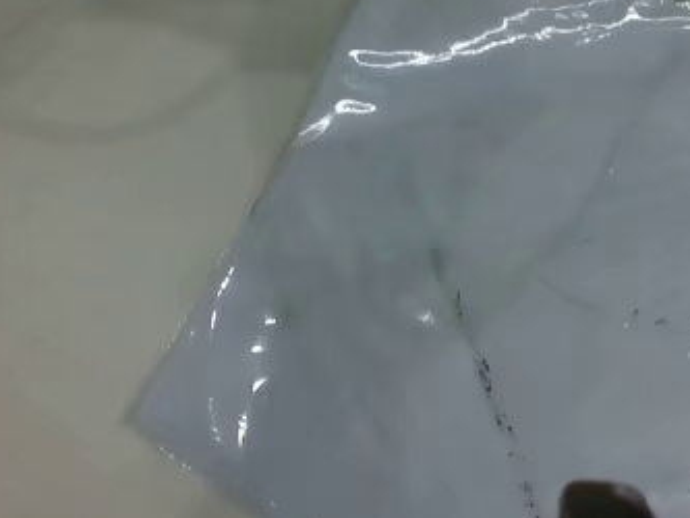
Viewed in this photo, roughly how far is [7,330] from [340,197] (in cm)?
15.0

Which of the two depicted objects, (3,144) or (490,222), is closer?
(490,222)

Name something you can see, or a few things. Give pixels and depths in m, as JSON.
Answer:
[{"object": "bag", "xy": [624, 278], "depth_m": 0.406}]

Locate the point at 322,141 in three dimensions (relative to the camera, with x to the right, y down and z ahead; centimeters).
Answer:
(-0.9, -4.4, 47.1)

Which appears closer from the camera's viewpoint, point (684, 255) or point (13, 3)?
point (684, 255)

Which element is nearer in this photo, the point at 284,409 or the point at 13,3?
the point at 284,409

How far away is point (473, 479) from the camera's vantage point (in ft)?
1.334

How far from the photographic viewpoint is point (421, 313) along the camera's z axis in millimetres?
432

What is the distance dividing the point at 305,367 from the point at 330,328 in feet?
0.054

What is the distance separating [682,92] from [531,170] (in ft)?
0.184

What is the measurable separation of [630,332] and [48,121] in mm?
266

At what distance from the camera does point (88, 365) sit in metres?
0.485

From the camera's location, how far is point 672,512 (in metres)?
0.378

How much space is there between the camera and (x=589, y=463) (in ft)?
1.289

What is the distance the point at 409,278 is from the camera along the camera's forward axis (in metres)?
0.438

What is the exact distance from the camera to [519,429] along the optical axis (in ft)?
1.329

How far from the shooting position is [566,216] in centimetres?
42.1

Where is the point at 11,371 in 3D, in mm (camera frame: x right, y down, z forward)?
(-131, 44, 500)
